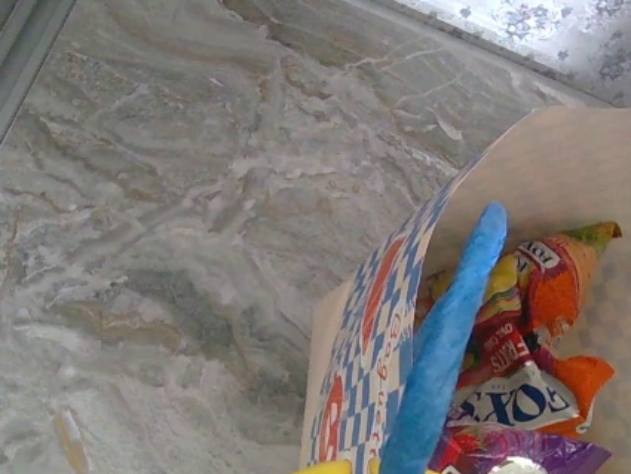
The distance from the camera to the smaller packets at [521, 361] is 11.3 in.
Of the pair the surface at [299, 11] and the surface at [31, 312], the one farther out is the surface at [299, 11].
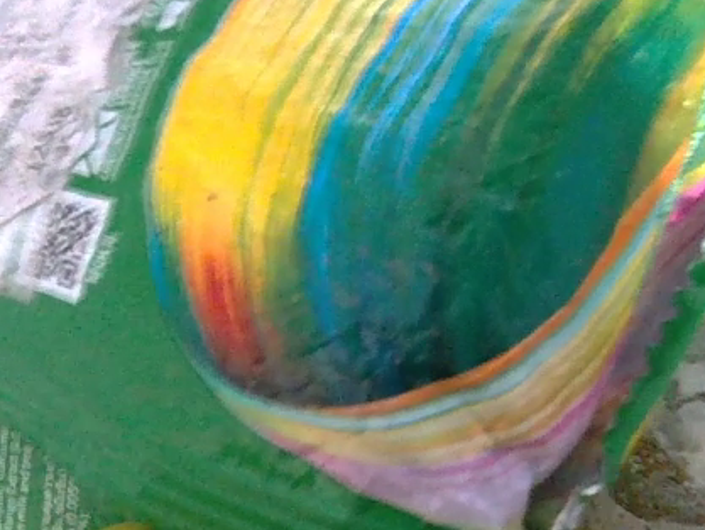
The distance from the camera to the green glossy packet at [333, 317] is 2.4 in.
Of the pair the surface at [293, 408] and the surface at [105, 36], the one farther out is the surface at [105, 36].
